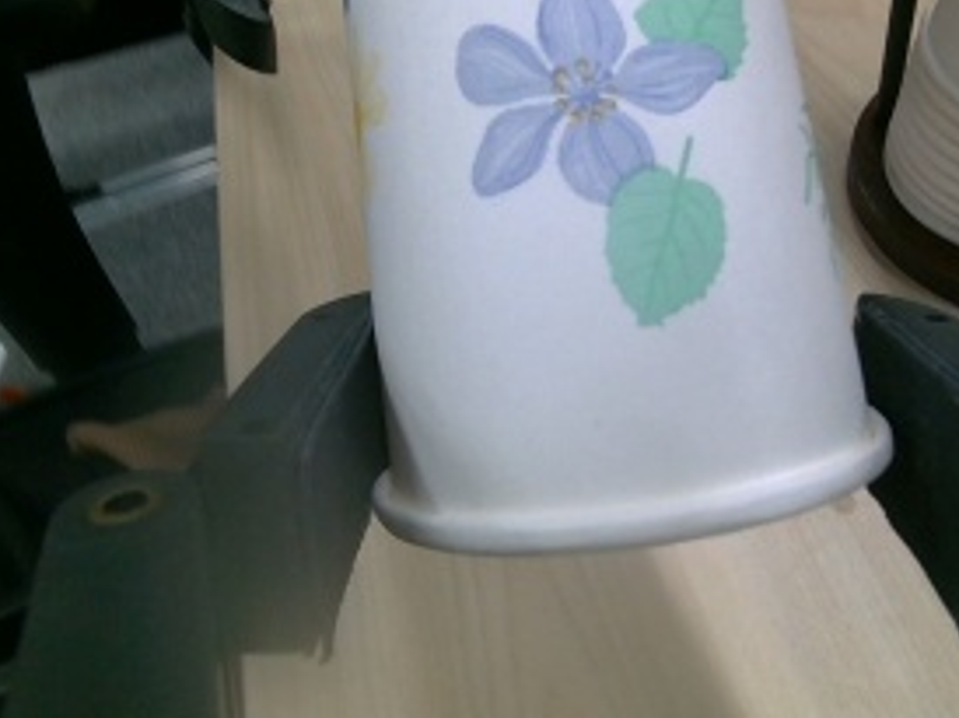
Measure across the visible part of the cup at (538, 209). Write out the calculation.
Actual span ≈ 4.3 cm
Endpoints: (364, 221), (821, 190)
Apparent span = √((821 - 364)² + (221 - 190)²) = 458 px
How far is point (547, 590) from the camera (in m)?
0.182
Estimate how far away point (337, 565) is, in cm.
7.0
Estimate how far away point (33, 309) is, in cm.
41.8
